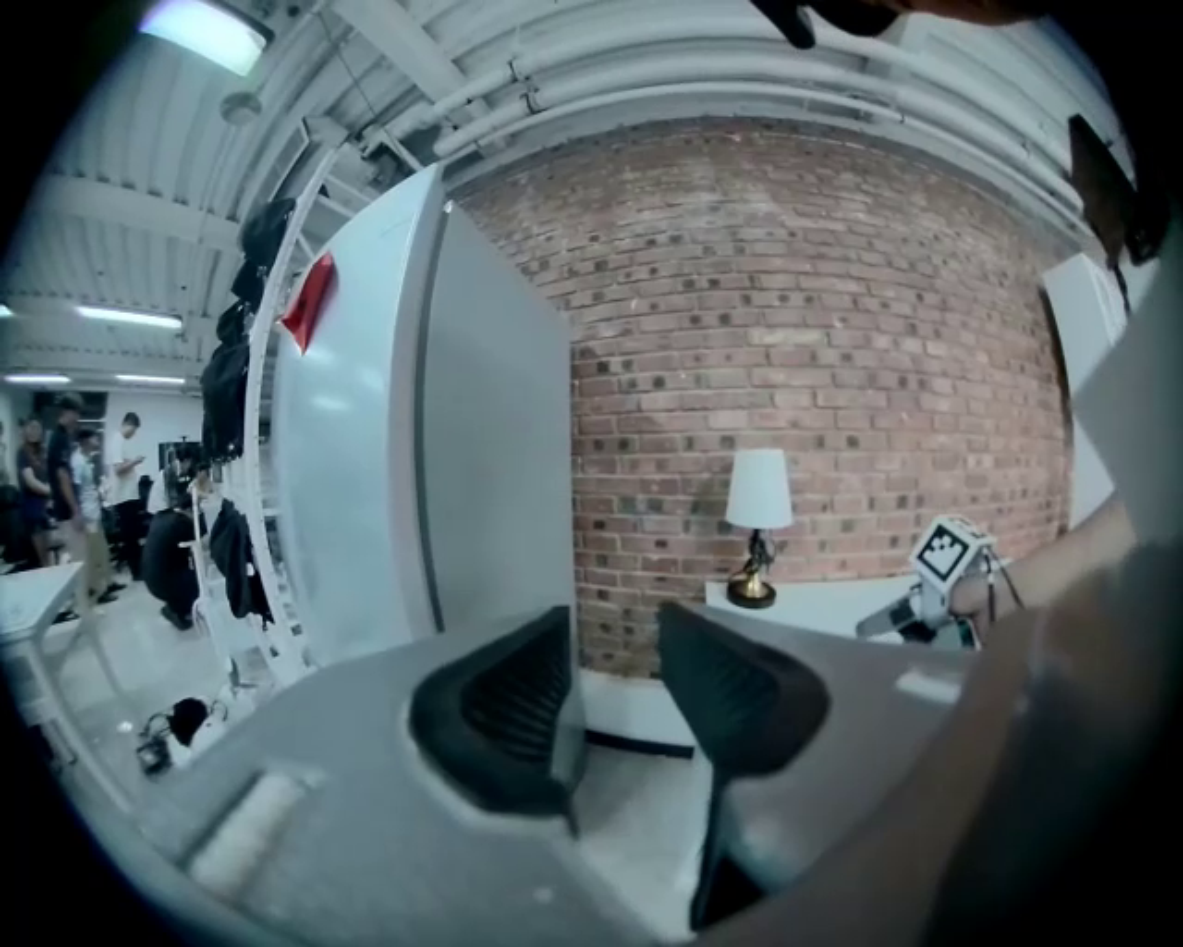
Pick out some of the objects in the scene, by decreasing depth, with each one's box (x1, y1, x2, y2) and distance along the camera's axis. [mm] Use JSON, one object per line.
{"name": "table lamp", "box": [726, 449, 793, 609], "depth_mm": 574}
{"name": "white table", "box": [706, 575, 915, 644], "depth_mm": 515}
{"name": "white refrigerator", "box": [272, 168, 575, 666], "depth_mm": 307}

